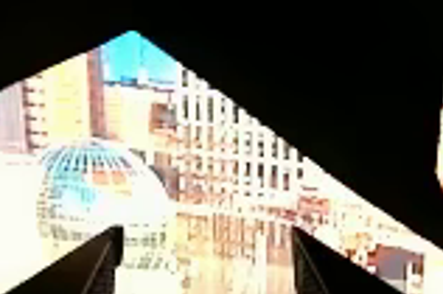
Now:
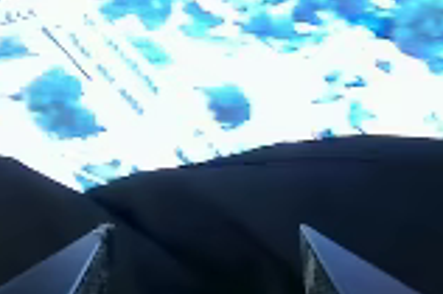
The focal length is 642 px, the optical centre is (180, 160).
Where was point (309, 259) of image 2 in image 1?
on the gripper
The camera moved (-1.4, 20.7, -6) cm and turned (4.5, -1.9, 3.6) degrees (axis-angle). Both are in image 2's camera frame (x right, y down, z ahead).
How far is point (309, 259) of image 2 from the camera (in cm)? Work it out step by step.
In image 1: it moves with the camera, so can't triangulate
Depth ≈ 16.0 cm
